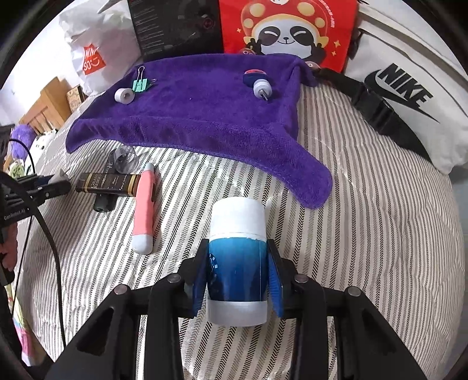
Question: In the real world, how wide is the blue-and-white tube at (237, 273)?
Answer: 0.032 metres

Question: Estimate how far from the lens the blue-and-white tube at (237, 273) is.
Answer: 0.088 metres

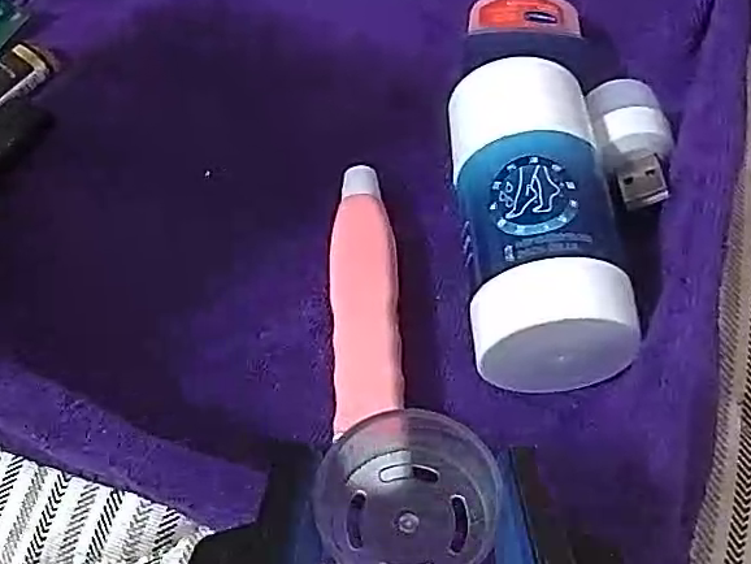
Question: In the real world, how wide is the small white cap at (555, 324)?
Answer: 0.034 metres

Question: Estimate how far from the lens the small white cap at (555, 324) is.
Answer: 0.154 metres

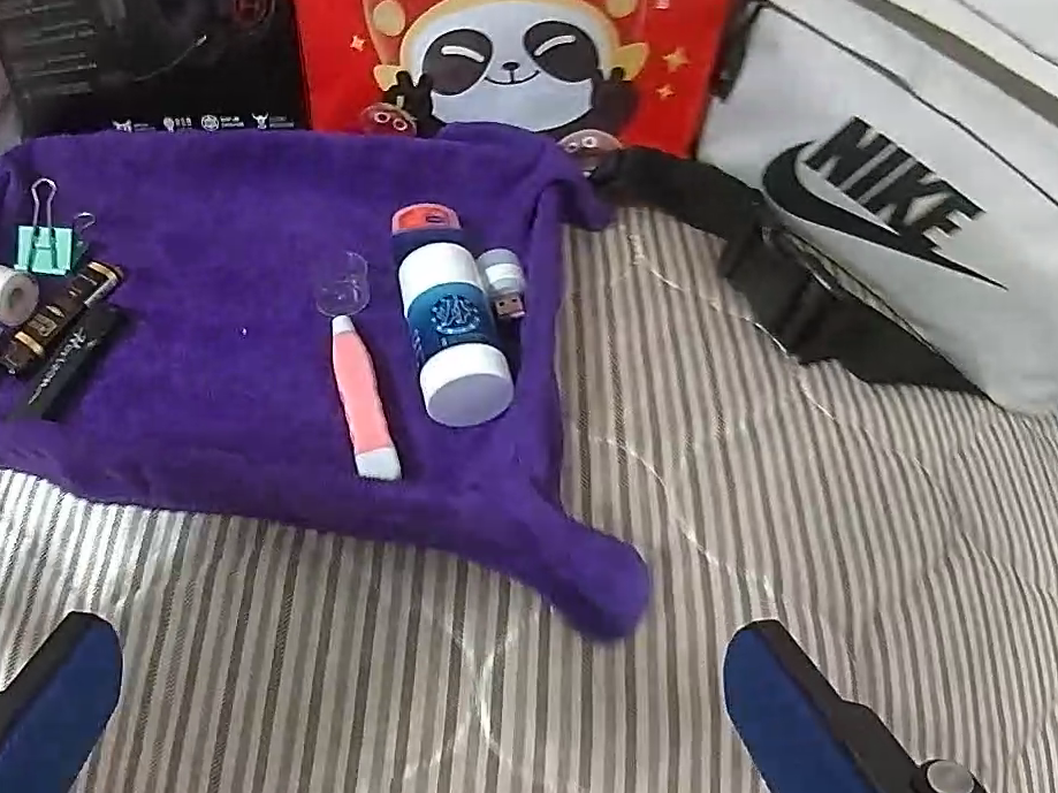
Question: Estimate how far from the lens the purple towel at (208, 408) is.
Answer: 0.302 metres

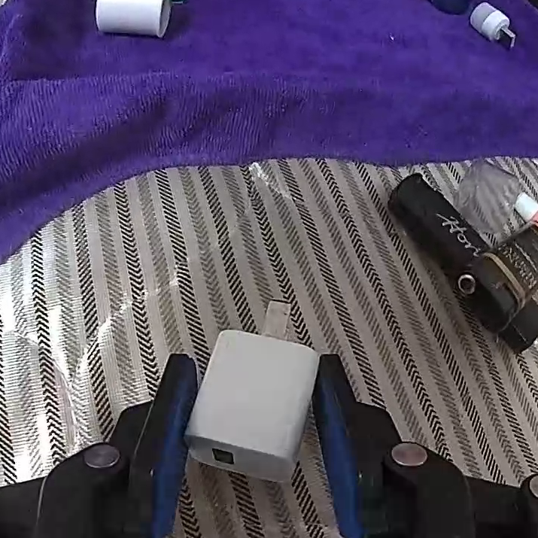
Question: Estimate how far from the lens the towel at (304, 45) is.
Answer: 0.220 metres

